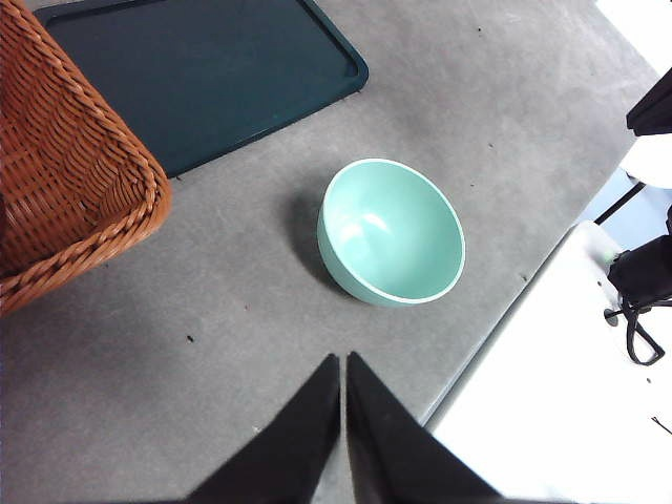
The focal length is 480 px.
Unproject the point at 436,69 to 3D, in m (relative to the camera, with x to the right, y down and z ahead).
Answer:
(0.107, -0.213, 0.557)

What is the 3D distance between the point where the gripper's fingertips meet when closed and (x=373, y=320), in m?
0.261

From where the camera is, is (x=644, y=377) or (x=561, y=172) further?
(x=561, y=172)

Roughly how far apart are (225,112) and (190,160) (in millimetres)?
60

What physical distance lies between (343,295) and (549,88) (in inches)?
18.30

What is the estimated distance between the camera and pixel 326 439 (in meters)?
0.092

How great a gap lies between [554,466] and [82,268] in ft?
1.252

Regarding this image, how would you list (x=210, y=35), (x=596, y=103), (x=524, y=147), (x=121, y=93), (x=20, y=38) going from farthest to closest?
(x=596, y=103) > (x=524, y=147) > (x=210, y=35) > (x=121, y=93) > (x=20, y=38)

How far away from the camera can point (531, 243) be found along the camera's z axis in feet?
1.642

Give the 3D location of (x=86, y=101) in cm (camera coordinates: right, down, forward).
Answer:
(-15.2, -9.0, 28.4)

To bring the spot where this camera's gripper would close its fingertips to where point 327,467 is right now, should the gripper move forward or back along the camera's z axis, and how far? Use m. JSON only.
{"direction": "back", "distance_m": 0.025}

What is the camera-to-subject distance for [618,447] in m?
0.434

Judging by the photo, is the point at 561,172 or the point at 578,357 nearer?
the point at 578,357

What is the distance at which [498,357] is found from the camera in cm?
41.9

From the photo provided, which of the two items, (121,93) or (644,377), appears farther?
(644,377)

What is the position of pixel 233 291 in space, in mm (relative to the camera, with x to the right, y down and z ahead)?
(-79, 28, 341)

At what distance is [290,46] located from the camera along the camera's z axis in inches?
18.29

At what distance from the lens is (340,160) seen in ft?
1.436

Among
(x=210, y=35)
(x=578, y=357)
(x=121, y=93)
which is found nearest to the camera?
(x=121, y=93)

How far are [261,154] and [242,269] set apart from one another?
108 millimetres

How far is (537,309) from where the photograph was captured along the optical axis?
1.523ft

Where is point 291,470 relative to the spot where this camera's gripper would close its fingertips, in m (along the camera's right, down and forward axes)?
(-0.009, 0.004, -0.050)

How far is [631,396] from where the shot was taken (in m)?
0.469

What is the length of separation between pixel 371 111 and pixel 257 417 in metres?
0.313

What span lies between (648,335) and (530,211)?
0.597 ft

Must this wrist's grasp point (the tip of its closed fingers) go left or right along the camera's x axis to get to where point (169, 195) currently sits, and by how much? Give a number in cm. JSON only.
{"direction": "left", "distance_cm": 10.5}

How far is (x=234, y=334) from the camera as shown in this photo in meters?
0.328
